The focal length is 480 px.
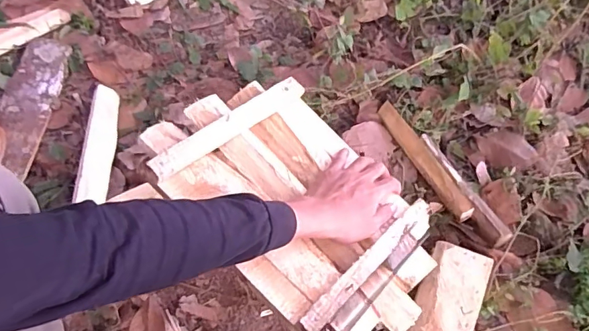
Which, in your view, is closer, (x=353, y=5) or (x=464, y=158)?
(x=464, y=158)

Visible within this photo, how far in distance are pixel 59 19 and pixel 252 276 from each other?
752 millimetres

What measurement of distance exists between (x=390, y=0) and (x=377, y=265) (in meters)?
0.723

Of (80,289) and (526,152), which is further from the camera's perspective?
(526,152)

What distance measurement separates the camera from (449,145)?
923 millimetres

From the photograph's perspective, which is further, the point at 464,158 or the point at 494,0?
the point at 494,0

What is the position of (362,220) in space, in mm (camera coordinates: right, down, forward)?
(82, 67, 568)

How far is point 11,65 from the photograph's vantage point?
3.010ft

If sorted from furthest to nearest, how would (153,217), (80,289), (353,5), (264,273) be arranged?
(353,5) > (264,273) > (153,217) > (80,289)

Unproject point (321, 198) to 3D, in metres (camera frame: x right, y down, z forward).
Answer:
(0.033, 0.040, 0.563)

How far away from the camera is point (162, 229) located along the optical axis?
16.21 inches

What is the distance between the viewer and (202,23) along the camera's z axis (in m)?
1.041

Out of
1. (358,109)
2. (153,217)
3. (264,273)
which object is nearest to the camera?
(153,217)

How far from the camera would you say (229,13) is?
105.9 cm

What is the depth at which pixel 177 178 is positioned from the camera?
549mm

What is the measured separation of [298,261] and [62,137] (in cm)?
56.6

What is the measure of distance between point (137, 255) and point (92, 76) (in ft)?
2.164

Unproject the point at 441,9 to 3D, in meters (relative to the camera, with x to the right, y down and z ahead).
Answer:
(0.311, -0.327, 1.037)

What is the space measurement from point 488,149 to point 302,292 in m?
0.535

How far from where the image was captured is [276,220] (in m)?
0.496

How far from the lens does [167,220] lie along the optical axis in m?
0.416

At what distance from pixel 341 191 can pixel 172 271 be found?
0.233m

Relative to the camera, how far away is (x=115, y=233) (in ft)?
1.257
